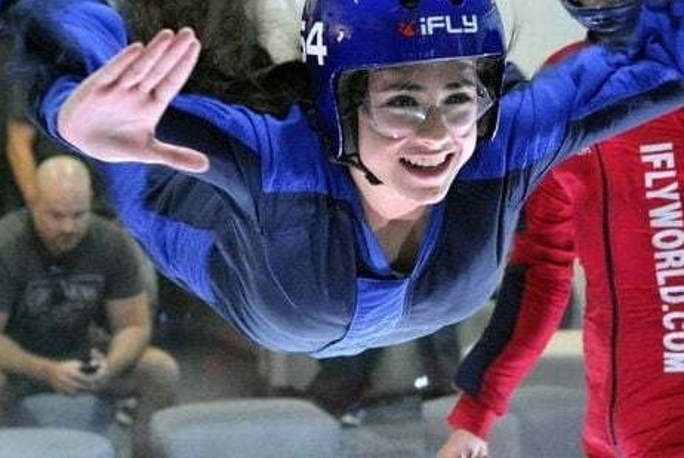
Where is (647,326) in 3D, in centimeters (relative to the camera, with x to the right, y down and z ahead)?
(51, 16, 537)

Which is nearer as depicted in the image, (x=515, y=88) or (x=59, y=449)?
(x=515, y=88)

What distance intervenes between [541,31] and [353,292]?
555 cm

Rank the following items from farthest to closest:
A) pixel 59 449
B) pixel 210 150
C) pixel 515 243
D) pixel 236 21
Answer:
pixel 59 449, pixel 515 243, pixel 236 21, pixel 210 150

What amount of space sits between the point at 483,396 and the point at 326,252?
1.83 metres

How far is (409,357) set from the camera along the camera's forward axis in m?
9.98

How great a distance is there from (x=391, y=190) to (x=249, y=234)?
195 mm

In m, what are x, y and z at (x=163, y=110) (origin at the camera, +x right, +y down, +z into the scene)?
(-0.20, -0.13, 3.58)

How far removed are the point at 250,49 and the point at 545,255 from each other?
1450 millimetres

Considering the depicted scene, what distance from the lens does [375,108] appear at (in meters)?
3.98

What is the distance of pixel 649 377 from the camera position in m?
5.32

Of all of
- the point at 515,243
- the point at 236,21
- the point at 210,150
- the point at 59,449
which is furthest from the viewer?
the point at 59,449

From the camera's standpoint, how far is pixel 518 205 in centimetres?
434

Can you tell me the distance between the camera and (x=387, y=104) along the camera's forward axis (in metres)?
3.98

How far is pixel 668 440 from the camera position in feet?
17.0

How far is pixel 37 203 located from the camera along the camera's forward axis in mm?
9306

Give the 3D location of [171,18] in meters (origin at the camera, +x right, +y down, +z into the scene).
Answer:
(-0.24, -0.30, 4.58)

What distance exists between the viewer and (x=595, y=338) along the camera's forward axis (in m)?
5.58

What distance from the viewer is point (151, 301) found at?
31.3 ft

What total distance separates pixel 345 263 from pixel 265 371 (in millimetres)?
5672

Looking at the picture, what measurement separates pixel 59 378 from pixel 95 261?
35 centimetres

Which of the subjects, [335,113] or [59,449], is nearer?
[335,113]
